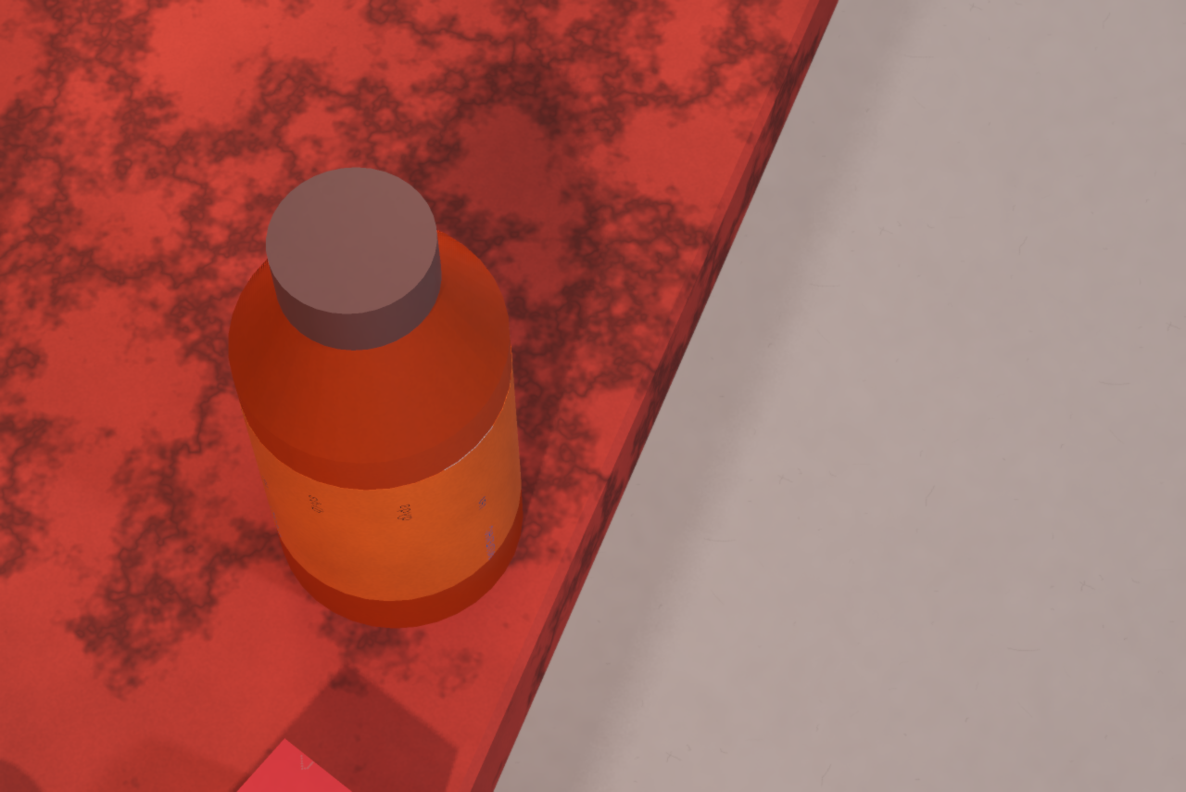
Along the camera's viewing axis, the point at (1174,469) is 1.446 m out.
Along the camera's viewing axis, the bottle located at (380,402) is 0.437 m out.
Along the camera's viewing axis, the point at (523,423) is 0.536 m out.
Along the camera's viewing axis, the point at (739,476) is 1.446 m out.
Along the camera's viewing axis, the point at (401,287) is 0.420 m out.
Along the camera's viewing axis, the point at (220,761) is 0.500 m out.
